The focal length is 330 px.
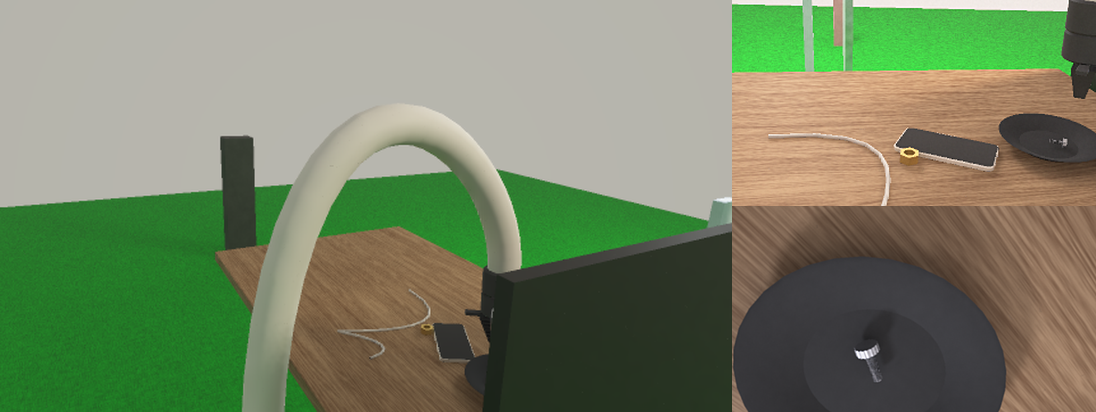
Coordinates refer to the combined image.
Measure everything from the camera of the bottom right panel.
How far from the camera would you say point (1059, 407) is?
231 mm

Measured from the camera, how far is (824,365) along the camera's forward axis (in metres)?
0.215

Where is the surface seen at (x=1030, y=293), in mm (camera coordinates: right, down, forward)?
(69, -9, 196)

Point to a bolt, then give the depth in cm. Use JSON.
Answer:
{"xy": [869, 353], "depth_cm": 19.5}

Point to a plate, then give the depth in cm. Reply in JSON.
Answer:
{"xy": [837, 388], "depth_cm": 22.3}

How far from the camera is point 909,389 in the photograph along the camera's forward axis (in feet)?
0.728

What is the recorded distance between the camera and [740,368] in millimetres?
199

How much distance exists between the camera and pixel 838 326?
0.668 ft

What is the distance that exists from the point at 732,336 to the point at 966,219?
0.159 m

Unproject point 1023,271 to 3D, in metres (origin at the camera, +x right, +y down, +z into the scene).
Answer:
(0.063, -0.021, 0.191)

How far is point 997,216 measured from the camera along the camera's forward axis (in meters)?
0.179

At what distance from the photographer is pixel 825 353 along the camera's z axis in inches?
8.33

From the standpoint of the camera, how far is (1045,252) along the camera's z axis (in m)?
0.187
